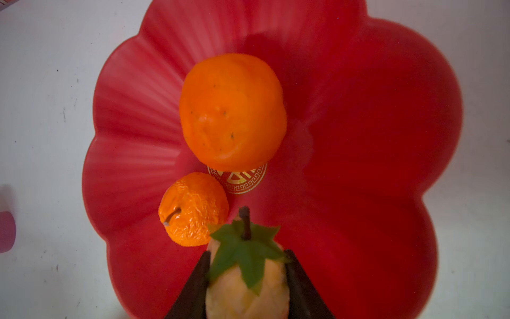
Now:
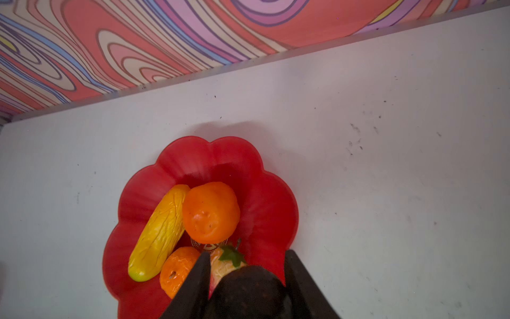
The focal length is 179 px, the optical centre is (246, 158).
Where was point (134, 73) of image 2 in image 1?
out of view
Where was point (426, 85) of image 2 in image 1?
out of view
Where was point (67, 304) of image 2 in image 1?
[72, 229]
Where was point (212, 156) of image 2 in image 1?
[240, 18]
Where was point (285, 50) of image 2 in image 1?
out of view
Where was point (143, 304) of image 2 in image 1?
[144, 249]
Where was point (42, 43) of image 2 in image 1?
out of view
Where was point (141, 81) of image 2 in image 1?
out of view
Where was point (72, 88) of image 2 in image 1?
out of view
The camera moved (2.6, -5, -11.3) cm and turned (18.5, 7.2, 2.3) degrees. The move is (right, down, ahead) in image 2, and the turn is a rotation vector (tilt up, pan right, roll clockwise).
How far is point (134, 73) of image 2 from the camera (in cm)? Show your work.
In image 1: out of view, so can't triangulate
Depth by eye: about 40.6 cm
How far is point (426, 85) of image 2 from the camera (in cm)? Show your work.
In image 1: out of view, so can't triangulate
Depth by eye: about 26.8 cm
